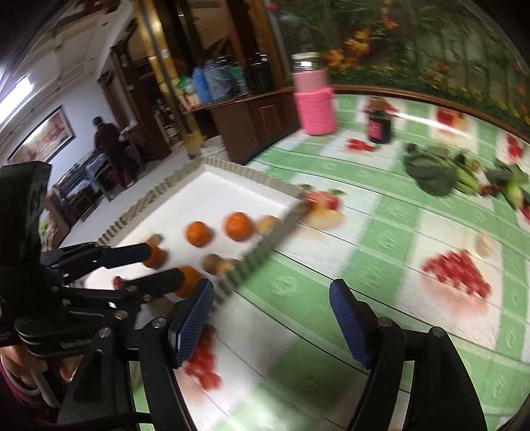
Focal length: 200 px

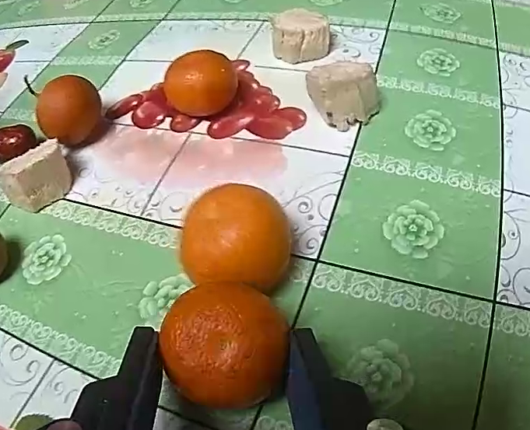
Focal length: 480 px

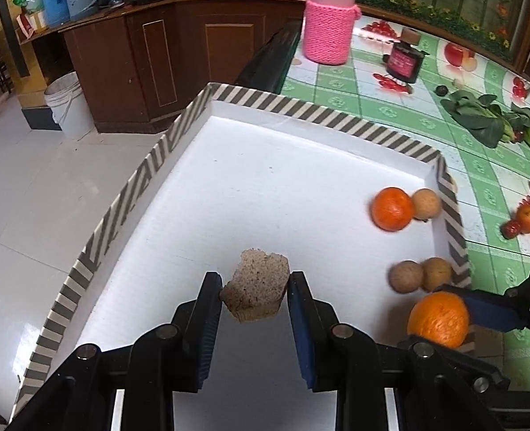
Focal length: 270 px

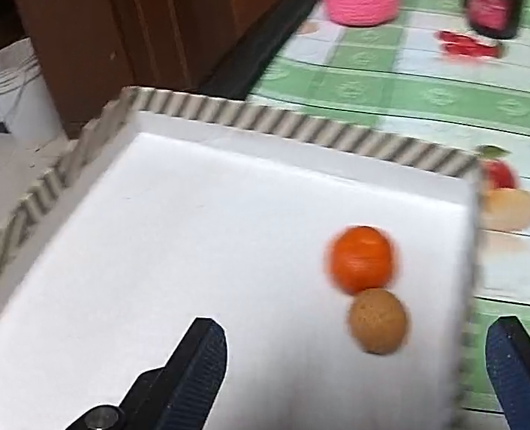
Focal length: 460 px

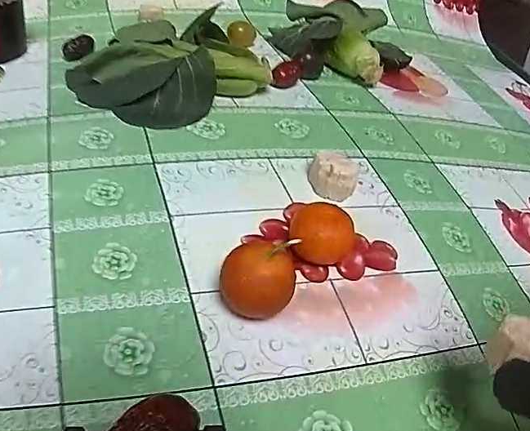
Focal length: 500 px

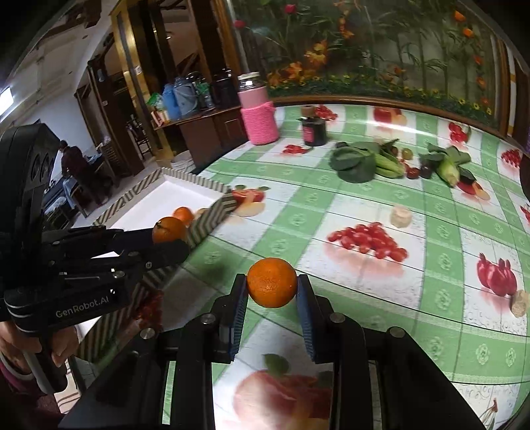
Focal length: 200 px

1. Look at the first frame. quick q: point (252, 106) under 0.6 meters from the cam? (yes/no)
No
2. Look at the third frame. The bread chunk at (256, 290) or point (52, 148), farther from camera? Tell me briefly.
Point (52, 148) is the farther one.
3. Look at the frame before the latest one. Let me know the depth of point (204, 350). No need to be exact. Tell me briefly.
Close to 0.20 meters.
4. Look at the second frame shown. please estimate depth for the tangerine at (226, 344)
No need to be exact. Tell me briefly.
Roughly 0.11 meters from the viewpoint.
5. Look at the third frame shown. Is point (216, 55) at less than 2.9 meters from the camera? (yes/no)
Yes
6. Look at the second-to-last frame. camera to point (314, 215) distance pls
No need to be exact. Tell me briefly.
Point (314, 215) sits about 0.24 meters away.
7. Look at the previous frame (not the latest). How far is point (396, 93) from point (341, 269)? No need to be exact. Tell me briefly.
0.24 meters
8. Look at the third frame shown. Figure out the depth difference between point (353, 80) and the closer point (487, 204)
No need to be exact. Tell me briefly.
Point (353, 80) is farther by 0.13 meters.
